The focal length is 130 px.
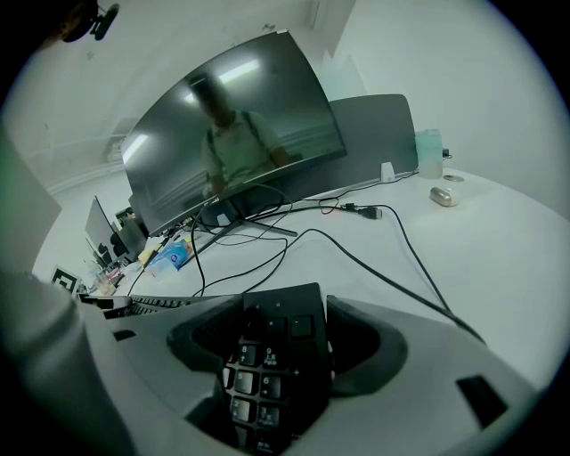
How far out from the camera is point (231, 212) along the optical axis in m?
0.42

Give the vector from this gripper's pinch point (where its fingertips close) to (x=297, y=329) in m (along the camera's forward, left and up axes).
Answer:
(-0.018, -0.017, -0.021)

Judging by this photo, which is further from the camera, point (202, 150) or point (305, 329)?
point (202, 150)

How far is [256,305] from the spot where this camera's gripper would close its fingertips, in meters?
0.02

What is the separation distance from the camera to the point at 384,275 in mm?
118

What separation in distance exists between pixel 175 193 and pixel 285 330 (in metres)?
0.37

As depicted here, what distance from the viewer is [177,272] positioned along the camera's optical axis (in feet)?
0.95

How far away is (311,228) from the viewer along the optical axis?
251mm

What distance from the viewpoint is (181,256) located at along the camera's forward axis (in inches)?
13.05

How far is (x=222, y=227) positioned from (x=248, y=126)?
32.1 centimetres

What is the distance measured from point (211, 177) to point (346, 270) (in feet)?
1.00

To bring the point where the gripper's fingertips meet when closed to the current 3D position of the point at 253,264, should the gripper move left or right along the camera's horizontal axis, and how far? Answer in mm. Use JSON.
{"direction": "left", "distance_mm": 44}

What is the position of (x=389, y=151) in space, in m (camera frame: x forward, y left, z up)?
(0.288, -0.295, 0.223)

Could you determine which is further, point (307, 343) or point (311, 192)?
point (311, 192)

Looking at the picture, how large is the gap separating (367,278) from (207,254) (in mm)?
337

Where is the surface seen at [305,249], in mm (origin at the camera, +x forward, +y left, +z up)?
(202, -33, -28)

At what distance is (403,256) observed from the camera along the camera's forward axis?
0.12 meters

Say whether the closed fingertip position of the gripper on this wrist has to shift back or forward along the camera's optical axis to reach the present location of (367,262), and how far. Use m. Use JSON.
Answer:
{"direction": "forward", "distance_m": 0.035}

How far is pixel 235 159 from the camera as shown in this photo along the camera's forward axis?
24.5 centimetres

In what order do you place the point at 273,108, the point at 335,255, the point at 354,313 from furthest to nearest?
the point at 273,108, the point at 335,255, the point at 354,313

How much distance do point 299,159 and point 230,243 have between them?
0.25 m

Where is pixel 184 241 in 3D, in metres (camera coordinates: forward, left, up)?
(0.390, 0.333, -0.035)

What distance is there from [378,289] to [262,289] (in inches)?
5.24

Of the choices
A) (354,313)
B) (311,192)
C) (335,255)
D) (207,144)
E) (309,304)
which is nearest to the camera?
(354,313)

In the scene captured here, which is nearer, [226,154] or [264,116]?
[264,116]

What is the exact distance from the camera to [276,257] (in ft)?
0.69

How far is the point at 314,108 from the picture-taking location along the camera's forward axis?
0.651 ft
